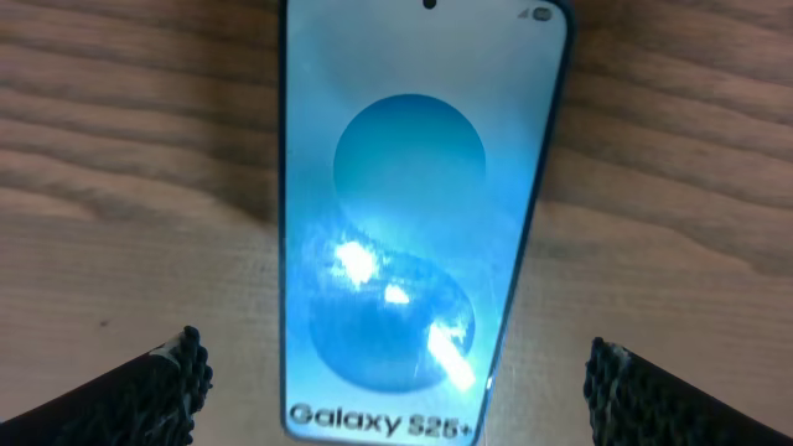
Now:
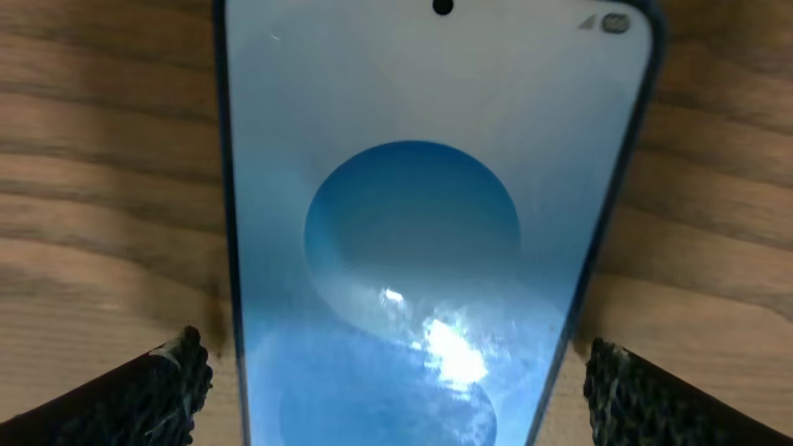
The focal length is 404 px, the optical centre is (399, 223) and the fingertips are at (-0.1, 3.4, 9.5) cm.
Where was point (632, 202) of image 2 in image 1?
[565, 144]
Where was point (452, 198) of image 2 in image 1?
[437, 138]
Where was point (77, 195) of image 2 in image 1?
[170, 140]
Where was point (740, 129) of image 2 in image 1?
[639, 91]
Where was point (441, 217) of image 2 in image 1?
[430, 151]
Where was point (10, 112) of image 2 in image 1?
[131, 78]
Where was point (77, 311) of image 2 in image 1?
[159, 233]
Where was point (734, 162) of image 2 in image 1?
[637, 115]
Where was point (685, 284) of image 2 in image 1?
[613, 210]
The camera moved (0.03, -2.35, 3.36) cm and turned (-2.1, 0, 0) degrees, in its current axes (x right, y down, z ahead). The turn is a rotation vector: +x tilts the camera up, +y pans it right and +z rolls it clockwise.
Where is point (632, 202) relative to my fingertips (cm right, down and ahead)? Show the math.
In image 1: (565, 144)
Lens distortion: small
Corrected for the turn = (565, 144) rotated by (2.1, 0, 0) degrees = (566, 129)
Disparity in y = 129 − 202 = -73 px
Pixels from centre = 129 − 223 = -94 px
Depth = (focal length × move down − pixels from centre × move ahead) / disparity = (404 × (-2.35) − (-94) × 3.36) / (-73) = (-949.4 − (-315.84)) / (-73) = -633.56 / (-73) = 8.7 cm
Right of the camera = (x − centre x) × depth / focal length = (632 − 399) × 8.7 / 404 = 5.0 cm
Down from the camera = (y − centre y) × depth / focal length = (202 − 223) × 8.7 / 404 = -0.5 cm
From the fingertips = (right, down, depth) − fingertips = (5.0, -0.5, 8.7) − (-0.1, 3.4, 9.5) = (5.1, -3.9, -0.8) cm
Between the fingers? no
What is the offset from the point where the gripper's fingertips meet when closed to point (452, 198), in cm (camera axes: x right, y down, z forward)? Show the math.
In image 1: (437, 138)
Lens distortion: small
Corrected for the turn = (437, 138) rotated by (2.1, 0, 0) degrees = (437, 122)
Disparity in y = 122 − 198 = -76 px
Pixels from centre = 122 − 223 = -101 px
Depth = (focal length × move down − pixels from centre × move ahead) / disparity = (404 × (-2.35) − (-101) × 3.36) / (-76) = (-949.4 − (-339.36)) / (-76) = -610.04 / (-76) = 8.0 cm
Right of the camera = (x − centre x) × depth / focal length = (452 − 399) × 8.0 / 404 = 1.0 cm
Down from the camera = (y − centre y) × depth / focal length = (198 − 223) × 8.0 / 404 = -0.5 cm
From the fingertips = (right, down, depth) − fingertips = (1.0, -0.5, 8.0) − (-0.1, 3.4, 9.5) = (1.1, -3.9, -1.5) cm
Between the fingers? no
